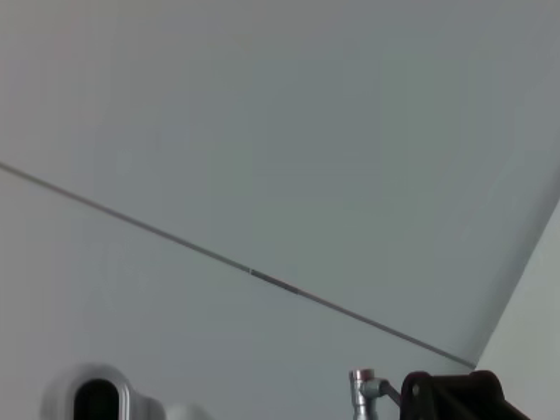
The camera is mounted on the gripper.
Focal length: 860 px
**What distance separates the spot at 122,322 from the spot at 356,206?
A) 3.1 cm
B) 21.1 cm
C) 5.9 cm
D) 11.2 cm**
B

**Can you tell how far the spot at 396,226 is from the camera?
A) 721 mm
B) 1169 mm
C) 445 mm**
A

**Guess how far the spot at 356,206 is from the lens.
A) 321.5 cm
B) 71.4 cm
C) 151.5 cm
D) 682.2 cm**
B

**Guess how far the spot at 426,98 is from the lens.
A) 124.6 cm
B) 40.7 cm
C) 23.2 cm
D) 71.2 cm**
D

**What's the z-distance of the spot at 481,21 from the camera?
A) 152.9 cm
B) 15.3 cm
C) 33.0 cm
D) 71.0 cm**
D

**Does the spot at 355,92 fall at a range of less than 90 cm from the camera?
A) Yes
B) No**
A

